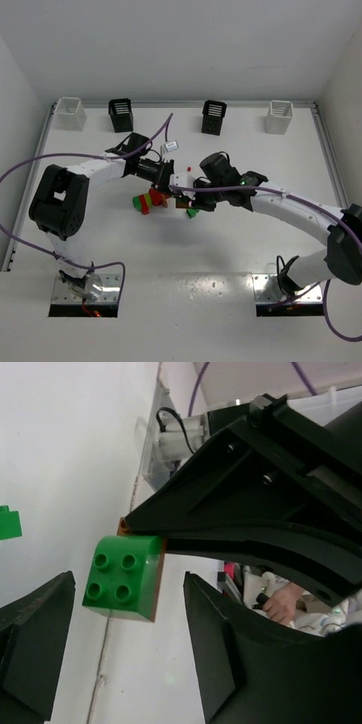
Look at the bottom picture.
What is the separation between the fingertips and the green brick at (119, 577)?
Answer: Around 0.4 centimeters to the green brick at (119, 577).
